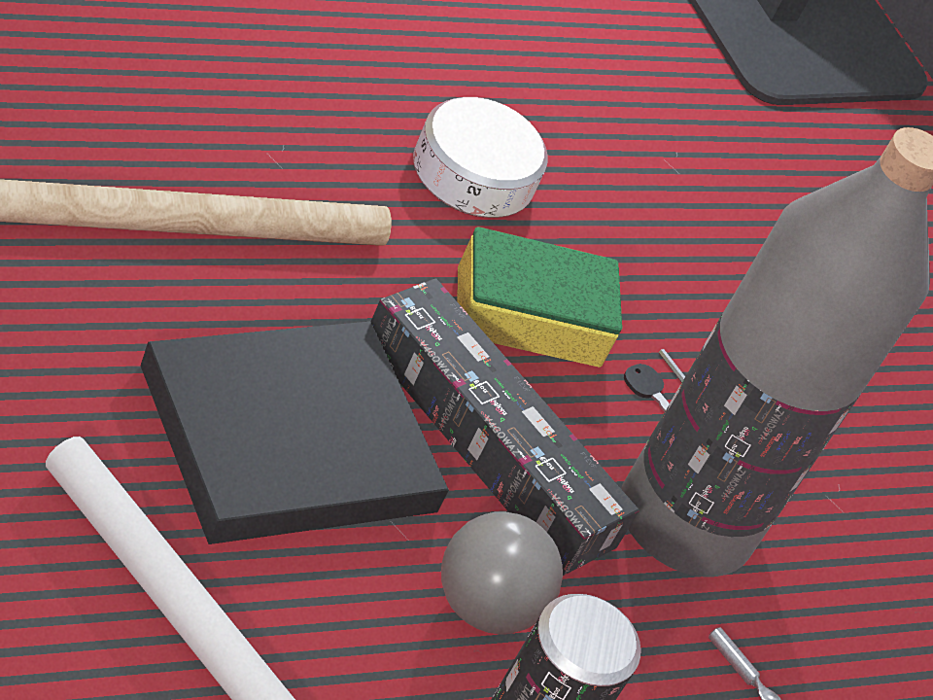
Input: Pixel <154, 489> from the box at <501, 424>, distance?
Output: 0.20 m
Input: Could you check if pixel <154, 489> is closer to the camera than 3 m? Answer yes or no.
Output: Yes
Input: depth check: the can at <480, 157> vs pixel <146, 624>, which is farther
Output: The can at <480, 157>
